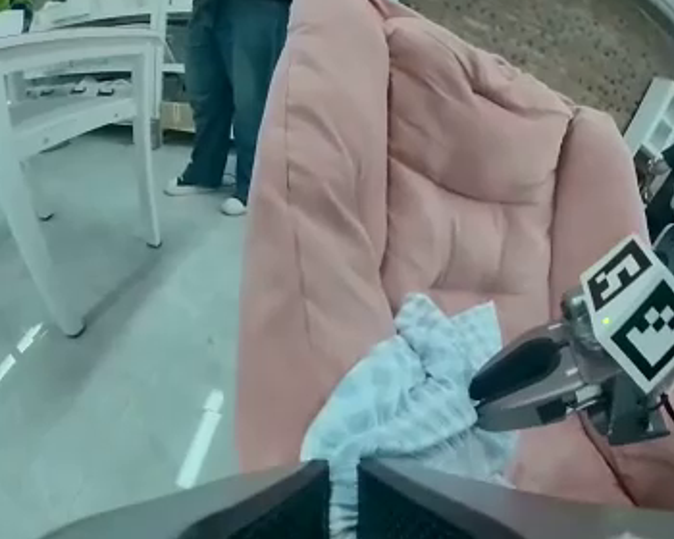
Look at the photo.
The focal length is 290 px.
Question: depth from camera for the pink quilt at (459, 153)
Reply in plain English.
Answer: The distance between the lens and the pink quilt at (459, 153) is 37.8 cm.

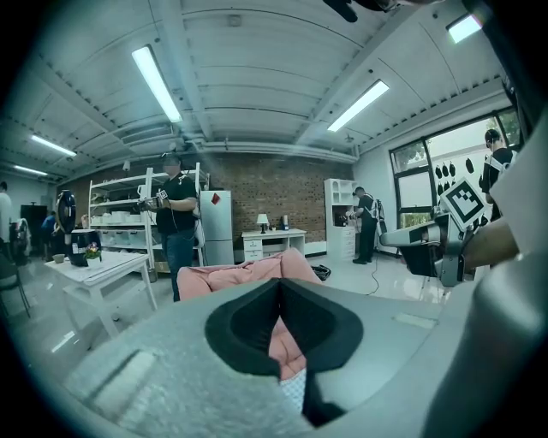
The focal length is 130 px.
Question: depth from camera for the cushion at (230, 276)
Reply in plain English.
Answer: The distance between the lens and the cushion at (230, 276) is 51.5 cm.

